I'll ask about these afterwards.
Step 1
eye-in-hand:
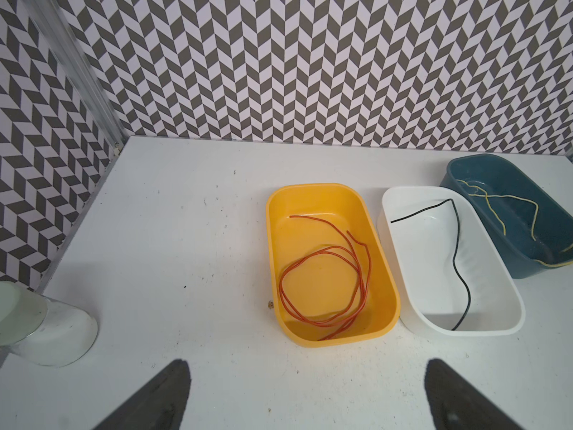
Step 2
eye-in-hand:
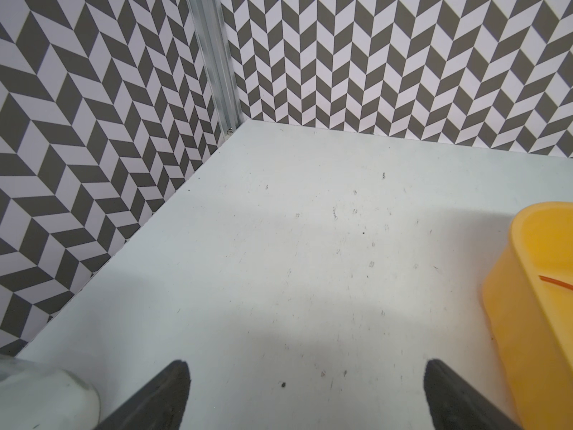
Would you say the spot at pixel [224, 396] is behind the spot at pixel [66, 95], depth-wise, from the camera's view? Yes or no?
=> no
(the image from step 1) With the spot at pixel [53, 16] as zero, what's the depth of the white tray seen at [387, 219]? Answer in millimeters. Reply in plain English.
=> Approximately -80 mm.
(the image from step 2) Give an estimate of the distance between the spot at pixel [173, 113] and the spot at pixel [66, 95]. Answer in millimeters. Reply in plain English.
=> Just about 149 mm.
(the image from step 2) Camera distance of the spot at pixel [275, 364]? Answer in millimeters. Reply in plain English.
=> It's 183 mm away.
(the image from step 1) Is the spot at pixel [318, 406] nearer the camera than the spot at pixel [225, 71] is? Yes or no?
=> yes
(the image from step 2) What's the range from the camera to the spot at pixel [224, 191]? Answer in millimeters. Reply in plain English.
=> It's 355 mm away.
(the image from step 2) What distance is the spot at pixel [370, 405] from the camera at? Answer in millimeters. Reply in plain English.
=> That's 159 mm.
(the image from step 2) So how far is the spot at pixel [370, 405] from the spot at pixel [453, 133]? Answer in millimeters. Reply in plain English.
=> I get 440 mm.
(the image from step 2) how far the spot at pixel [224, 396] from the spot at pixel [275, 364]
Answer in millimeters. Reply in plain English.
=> Close to 43 mm.
